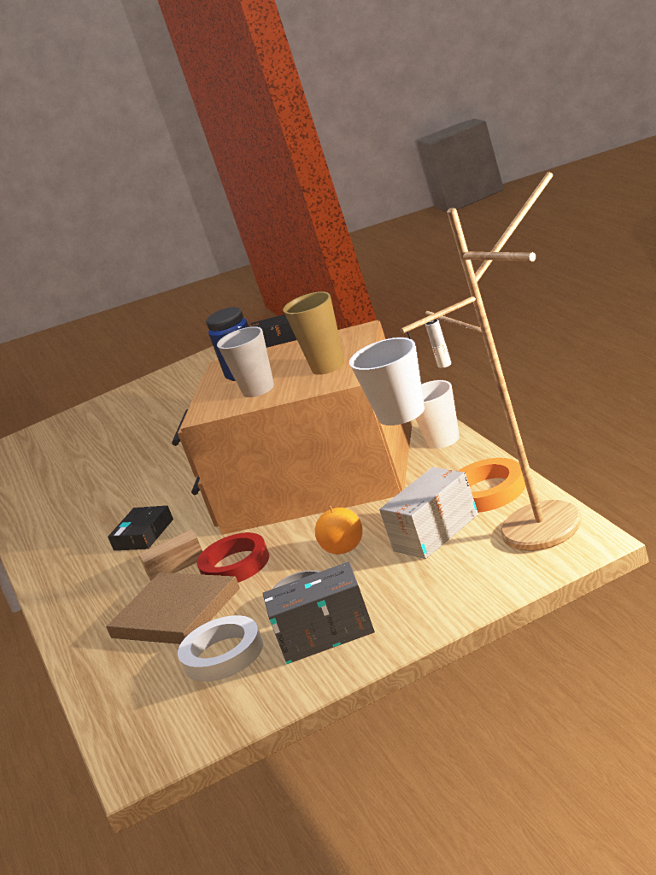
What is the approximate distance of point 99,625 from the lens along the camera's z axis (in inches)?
83.97

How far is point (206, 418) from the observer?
219.7 centimetres

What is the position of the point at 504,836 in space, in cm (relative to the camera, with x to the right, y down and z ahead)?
(28.6, 64.5, 236.9)

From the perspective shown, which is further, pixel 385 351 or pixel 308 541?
pixel 308 541

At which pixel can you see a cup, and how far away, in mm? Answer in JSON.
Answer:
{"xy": [248, 361], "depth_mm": 2179}

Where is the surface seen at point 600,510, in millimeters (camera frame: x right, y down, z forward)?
(591, 158, 3171)

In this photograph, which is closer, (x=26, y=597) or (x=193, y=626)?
(x=193, y=626)

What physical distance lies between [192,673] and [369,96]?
371.9 centimetres

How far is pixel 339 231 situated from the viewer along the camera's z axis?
4.068 m

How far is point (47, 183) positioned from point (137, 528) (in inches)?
130.19

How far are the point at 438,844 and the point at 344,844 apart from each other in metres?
0.170

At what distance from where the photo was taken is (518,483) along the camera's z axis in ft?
6.844

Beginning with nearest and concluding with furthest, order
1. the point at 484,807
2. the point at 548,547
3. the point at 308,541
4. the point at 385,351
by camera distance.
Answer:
the point at 385,351 < the point at 548,547 < the point at 308,541 < the point at 484,807

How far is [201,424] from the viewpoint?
218.2cm

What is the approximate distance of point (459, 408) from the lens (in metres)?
3.845

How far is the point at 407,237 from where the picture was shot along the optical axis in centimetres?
522.5

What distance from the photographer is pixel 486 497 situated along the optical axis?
2.070m

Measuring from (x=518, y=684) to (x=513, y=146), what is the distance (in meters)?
3.100
